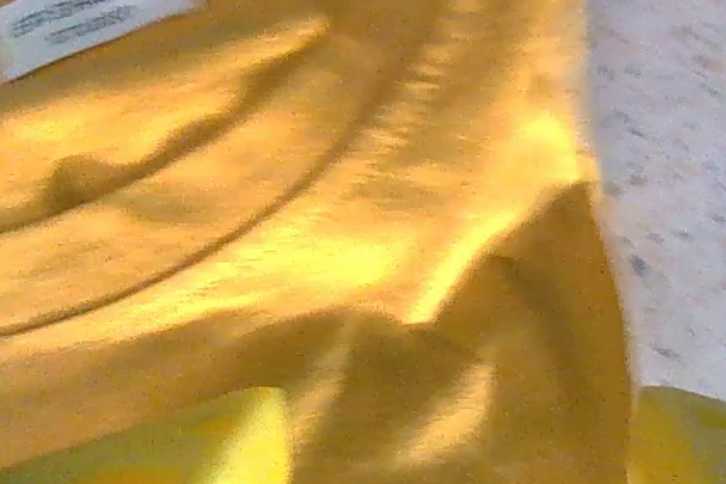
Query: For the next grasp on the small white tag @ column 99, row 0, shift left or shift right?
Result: left
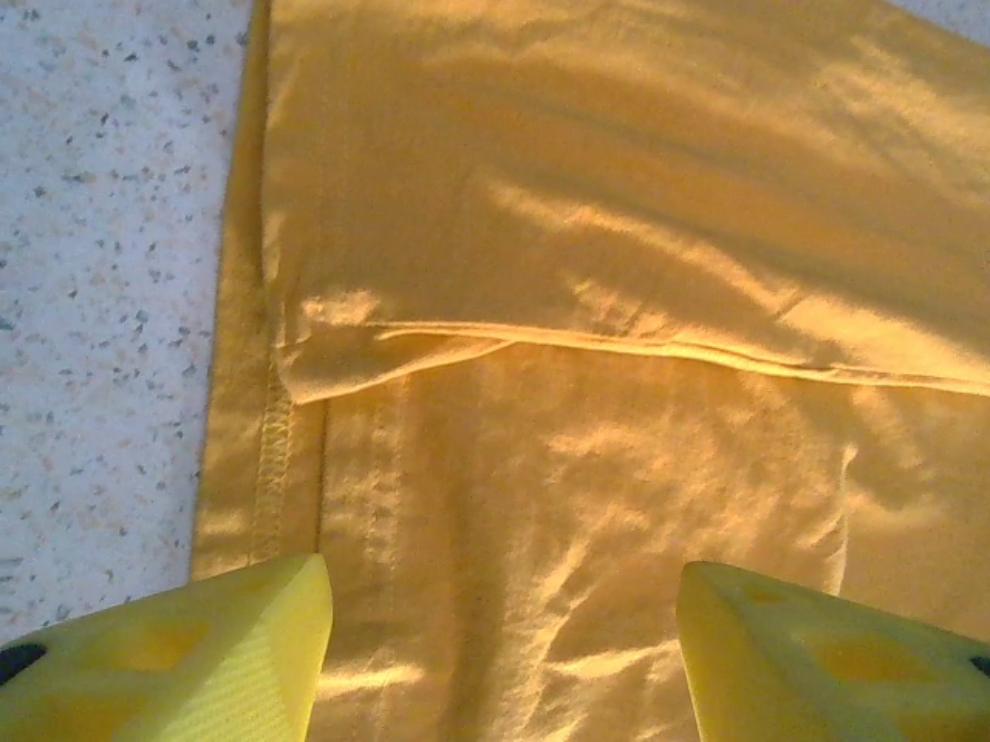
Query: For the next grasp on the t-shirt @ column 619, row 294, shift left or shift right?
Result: right
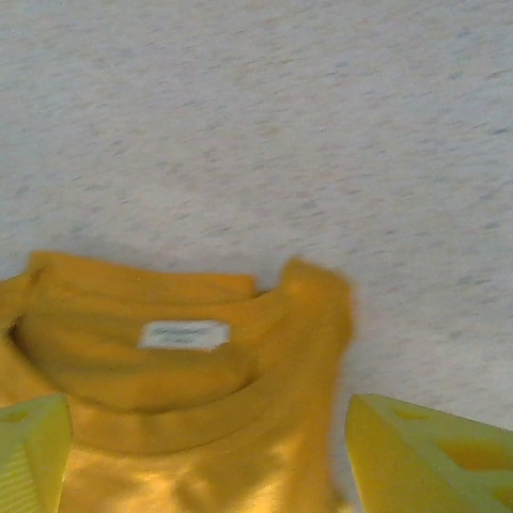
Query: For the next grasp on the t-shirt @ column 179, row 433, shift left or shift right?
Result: left
